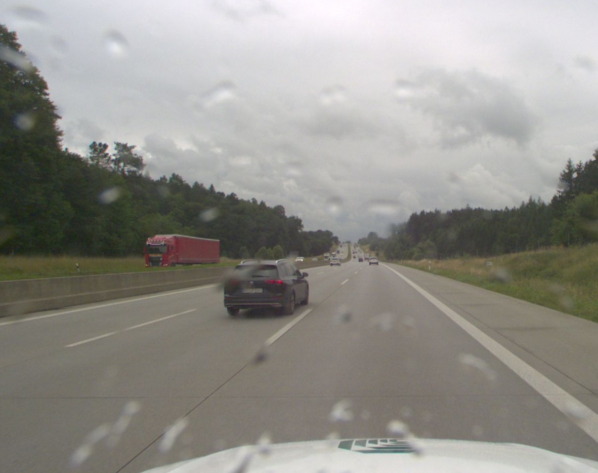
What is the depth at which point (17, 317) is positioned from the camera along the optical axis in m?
14.4

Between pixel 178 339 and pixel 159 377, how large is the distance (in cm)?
300

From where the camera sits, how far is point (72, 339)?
10.2 m

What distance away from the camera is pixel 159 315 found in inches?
555

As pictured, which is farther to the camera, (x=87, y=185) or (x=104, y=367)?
(x=87, y=185)

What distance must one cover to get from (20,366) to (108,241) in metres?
76.9

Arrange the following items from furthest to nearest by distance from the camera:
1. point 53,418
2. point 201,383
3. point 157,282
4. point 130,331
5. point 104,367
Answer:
point 157,282 > point 130,331 > point 104,367 > point 201,383 > point 53,418

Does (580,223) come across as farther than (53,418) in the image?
Yes

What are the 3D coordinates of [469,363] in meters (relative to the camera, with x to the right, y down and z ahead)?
(2.42, 1.78, 6.58)

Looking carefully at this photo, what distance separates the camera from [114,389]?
19.8ft

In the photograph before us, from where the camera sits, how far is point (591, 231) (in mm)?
47720

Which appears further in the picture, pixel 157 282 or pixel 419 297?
pixel 157 282

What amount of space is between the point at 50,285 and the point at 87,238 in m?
62.4

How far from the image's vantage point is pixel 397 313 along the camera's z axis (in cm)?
1264

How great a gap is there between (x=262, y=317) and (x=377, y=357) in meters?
4.61

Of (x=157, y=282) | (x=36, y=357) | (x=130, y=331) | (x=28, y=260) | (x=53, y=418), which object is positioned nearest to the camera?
(x=53, y=418)

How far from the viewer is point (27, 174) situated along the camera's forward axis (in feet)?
200

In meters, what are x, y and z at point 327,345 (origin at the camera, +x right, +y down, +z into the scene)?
(0.54, 1.85, 8.34)

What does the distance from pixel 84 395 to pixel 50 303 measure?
40.4 ft

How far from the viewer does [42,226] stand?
64857 millimetres

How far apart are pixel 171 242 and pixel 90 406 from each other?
170 ft

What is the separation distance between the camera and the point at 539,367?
239 inches

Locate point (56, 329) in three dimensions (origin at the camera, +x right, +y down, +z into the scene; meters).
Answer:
(-5.13, 2.03, 11.54)
